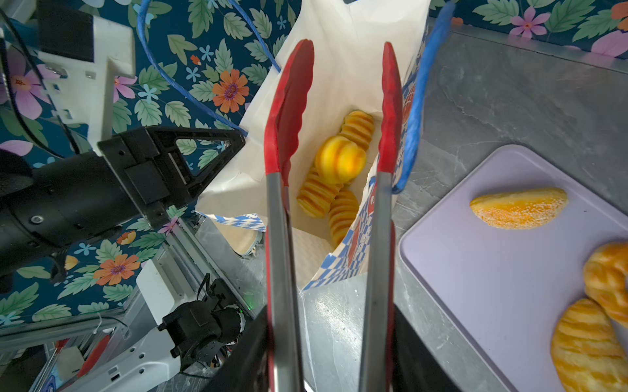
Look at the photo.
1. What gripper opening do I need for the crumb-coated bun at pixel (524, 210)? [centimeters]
5.1 cm or so.
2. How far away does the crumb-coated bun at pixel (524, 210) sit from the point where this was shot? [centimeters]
Its depth is about 30.1 cm.
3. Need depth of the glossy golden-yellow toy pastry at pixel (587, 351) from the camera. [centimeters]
I'd estimate 26.4 cm.
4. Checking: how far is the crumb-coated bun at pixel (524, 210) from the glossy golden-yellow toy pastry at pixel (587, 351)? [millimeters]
Roughly 168 mm in a straight line.
